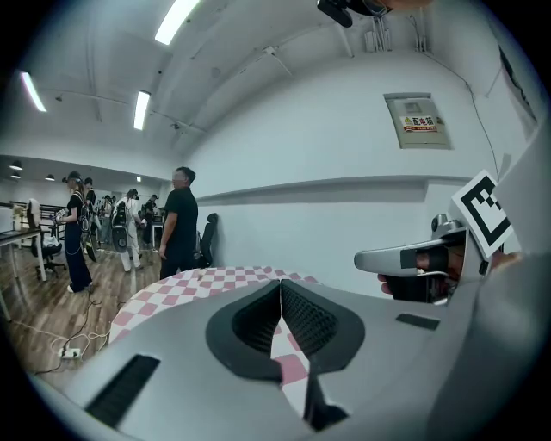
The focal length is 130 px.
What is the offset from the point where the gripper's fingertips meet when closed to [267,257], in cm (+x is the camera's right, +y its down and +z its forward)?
(-12.5, 38.5, 131.2)

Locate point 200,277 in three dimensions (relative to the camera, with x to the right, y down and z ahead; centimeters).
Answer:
(-46.4, 35.2, 67.1)

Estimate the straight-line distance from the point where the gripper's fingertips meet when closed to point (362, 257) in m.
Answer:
0.102

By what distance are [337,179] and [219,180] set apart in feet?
5.521

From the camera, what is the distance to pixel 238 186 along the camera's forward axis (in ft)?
5.150

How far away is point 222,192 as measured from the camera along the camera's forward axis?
1771 millimetres

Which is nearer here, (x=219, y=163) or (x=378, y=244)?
(x=378, y=244)

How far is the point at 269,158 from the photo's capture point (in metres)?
1.303

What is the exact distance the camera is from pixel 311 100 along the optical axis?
3.446 ft

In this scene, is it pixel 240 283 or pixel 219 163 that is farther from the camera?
pixel 219 163

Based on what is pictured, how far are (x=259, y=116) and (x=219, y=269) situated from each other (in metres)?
1.851

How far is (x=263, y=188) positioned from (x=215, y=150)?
1.498 m

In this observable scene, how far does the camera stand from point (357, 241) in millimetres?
923

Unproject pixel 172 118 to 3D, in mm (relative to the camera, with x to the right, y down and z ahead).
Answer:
(-2243, -2156, 1882)

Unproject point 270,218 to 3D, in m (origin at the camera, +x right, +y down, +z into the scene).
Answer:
(-0.077, -0.010, 1.425)

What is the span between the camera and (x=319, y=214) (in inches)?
43.98

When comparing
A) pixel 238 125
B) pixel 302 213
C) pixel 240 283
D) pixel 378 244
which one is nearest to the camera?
pixel 240 283

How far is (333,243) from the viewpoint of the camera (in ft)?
3.385

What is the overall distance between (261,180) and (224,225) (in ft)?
3.352

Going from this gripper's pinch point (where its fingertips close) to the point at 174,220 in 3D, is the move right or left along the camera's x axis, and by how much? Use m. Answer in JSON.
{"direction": "left", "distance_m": 0.998}

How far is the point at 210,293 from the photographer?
0.535 meters

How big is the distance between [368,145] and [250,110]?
67.93 inches

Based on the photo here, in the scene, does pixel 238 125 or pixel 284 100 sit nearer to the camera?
pixel 284 100

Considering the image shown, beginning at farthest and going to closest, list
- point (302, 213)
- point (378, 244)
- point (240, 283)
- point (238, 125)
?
point (238, 125) > point (302, 213) > point (378, 244) > point (240, 283)

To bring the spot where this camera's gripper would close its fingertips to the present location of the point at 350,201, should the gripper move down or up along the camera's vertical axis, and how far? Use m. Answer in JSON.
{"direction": "up", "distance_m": 0.194}

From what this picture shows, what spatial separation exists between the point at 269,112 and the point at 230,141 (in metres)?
0.789

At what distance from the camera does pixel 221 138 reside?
198.4cm
